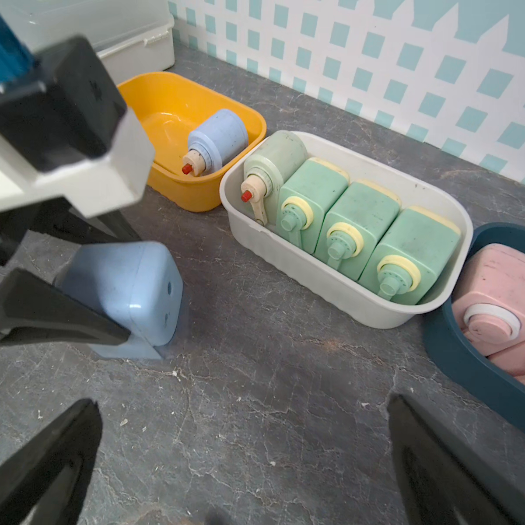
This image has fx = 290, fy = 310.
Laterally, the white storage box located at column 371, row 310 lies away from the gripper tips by 11.7 centimeters to the right.
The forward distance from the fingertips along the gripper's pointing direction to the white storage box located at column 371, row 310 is 15.7 centimeters.
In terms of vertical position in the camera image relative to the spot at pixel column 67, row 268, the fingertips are further down.
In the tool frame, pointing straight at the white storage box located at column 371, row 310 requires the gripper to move down.
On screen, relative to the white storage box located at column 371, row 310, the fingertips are lower.
